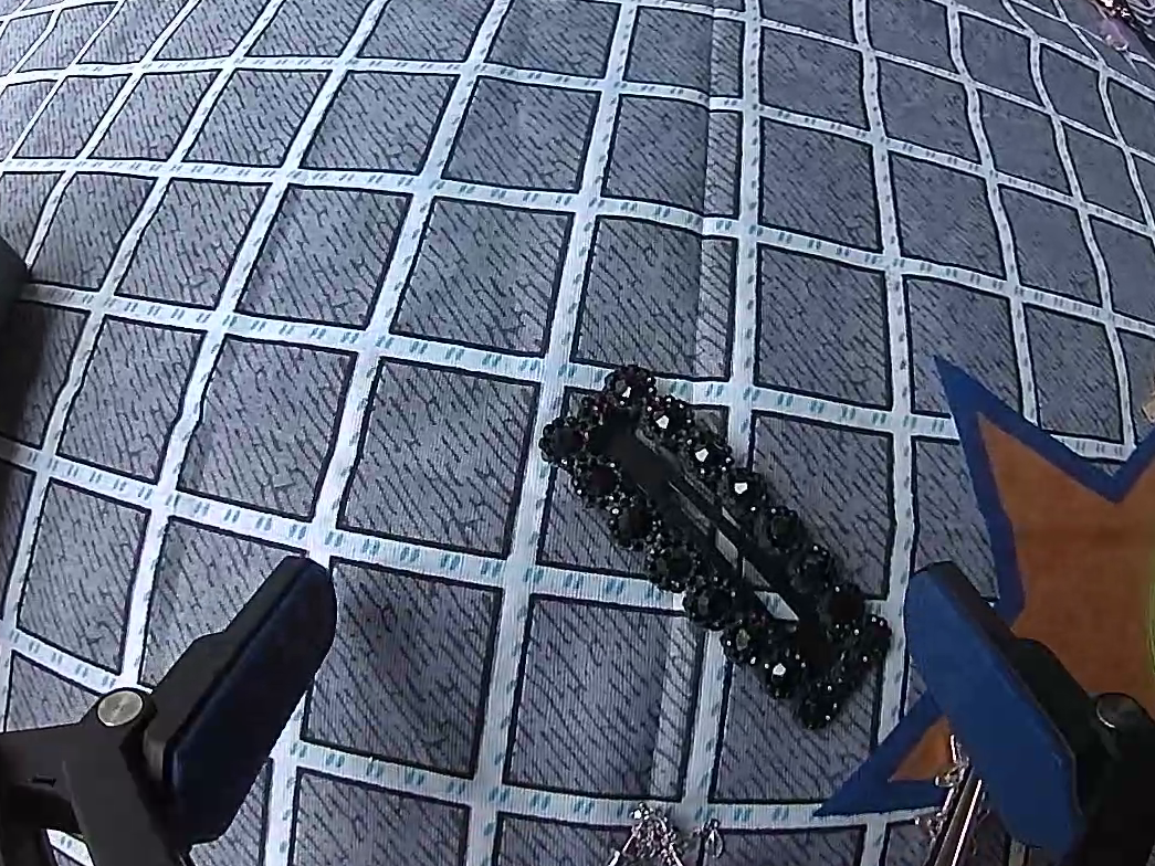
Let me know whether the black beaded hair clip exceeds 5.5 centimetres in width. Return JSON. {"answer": false}
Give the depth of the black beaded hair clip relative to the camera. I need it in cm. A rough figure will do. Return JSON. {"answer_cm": 13}
